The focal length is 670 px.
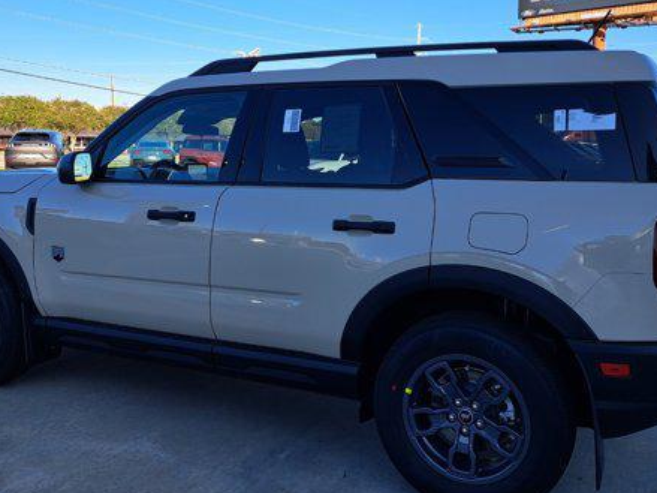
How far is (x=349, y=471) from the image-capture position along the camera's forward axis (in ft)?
10.7

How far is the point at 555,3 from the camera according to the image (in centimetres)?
5151

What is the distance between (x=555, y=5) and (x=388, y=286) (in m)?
55.1

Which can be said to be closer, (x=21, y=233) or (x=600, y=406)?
(x=600, y=406)

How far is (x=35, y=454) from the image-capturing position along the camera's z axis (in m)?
3.35

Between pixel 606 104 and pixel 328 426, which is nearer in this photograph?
pixel 606 104

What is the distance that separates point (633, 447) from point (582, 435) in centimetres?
27

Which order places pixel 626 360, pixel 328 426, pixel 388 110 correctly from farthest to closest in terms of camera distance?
1. pixel 328 426
2. pixel 388 110
3. pixel 626 360

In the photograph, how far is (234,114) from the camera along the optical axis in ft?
11.4

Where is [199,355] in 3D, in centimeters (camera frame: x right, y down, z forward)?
(-65, 55, 344)

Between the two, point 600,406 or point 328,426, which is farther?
point 328,426

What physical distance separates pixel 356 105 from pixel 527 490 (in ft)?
5.98

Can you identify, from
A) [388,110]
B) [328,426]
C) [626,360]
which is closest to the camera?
[626,360]

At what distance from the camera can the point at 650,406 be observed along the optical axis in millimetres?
2577

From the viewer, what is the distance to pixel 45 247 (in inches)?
152

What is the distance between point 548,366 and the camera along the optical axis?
106 inches

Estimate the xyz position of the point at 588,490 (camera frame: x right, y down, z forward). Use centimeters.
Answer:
(118, 110, 309)

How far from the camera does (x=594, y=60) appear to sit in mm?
2688

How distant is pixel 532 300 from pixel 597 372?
36 cm

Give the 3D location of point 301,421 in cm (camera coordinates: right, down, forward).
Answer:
(-15, 98, 382)

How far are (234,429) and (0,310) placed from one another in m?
1.63

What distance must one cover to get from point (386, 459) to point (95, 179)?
2176mm

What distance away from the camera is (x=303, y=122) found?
129 inches
